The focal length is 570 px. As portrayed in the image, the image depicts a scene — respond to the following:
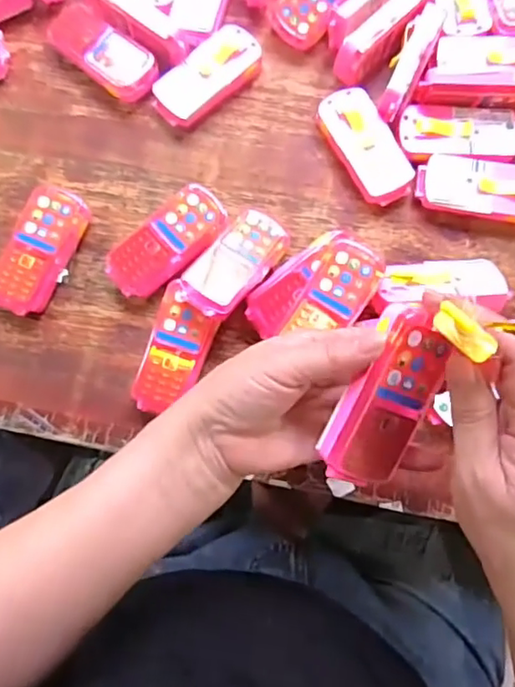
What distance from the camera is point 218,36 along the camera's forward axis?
0.476 metres

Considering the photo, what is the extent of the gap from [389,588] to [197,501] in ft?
0.778

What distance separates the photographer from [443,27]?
0.471m

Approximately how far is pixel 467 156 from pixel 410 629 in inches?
14.98

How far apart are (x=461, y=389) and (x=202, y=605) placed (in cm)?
22.5

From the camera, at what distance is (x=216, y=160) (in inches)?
18.99

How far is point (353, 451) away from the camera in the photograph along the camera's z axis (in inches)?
12.08

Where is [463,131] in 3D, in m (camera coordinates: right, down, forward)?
(0.169, -0.174, 0.456)

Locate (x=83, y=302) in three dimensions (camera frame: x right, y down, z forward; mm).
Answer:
(-141, -33, 464)

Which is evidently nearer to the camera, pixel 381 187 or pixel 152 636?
pixel 152 636

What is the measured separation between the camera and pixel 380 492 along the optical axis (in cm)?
43.8

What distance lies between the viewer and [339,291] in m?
0.411

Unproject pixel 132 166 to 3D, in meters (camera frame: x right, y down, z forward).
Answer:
(-0.107, -0.152, 0.483)

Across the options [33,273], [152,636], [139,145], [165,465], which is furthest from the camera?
[139,145]

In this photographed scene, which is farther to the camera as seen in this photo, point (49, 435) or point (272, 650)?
point (49, 435)

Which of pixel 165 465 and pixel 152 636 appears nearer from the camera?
pixel 165 465

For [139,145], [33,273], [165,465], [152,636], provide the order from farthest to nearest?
[139,145]
[33,273]
[152,636]
[165,465]

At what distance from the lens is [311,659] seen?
0.345 m

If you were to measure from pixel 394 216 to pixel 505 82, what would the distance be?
5.26 inches

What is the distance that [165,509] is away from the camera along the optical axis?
0.316m

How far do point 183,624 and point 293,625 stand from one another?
68 millimetres

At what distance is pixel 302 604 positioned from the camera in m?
0.378

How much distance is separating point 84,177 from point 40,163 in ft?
0.130
